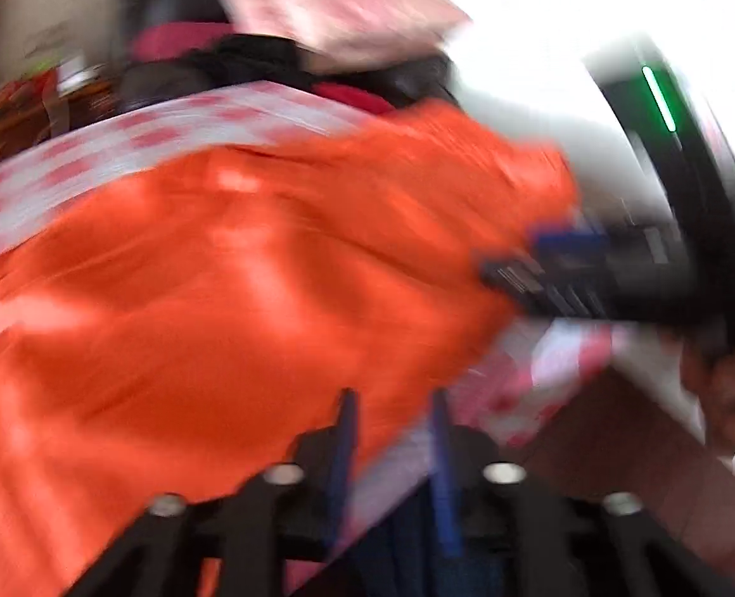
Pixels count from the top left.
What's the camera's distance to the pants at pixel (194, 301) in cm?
The pants at pixel (194, 301) sits about 18.9 centimetres away.
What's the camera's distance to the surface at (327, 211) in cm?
The surface at (327, 211) sits about 23.6 centimetres away.
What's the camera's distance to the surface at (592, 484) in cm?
The surface at (592, 484) sits about 72.8 centimetres away.
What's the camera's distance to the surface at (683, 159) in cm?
The surface at (683, 159) sits about 9.1 centimetres away.
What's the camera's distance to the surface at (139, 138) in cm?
The surface at (139, 138) sits about 37.2 centimetres away.
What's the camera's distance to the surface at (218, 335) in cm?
The surface at (218, 335) sits about 17.7 centimetres away.
